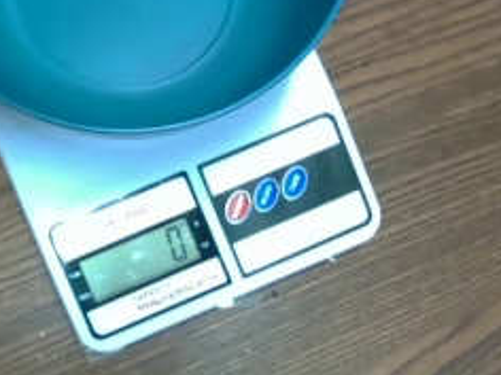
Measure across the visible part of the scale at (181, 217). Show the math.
Actual size ≈ 15.0 cm
Edges: (32, 227), (338, 105)
Apparent size = √((338 - 32)² + (227 - 105)²) = 329 px
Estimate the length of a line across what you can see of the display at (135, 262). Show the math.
Actual size ≈ 5.2 cm
Edges: (88, 283), (194, 237)
Apparent size = √((194 - 88)² + (283 - 237)²) = 116 px
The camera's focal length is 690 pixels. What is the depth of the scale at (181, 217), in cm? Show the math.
Distance from the camera = focal length · actual size / apparent size = 690 · 15.0 / 329 = 31.5 cm
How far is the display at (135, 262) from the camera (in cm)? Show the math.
Distance from the camera = focal length · actual size / apparent size = 690 · 5.2 / 116 = 30.9 cm
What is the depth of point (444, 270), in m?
0.339
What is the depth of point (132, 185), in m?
0.310
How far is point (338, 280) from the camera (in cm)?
33.6
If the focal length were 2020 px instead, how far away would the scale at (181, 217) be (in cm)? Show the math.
Distance from the camera = focal length · actual size / apparent size = 2020 · 15.0 / 329 = 92.1 cm
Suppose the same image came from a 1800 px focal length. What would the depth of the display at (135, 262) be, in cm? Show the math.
Distance from the camera = focal length · actual size / apparent size = 1800 · 5.2 / 116 = 80.7 cm
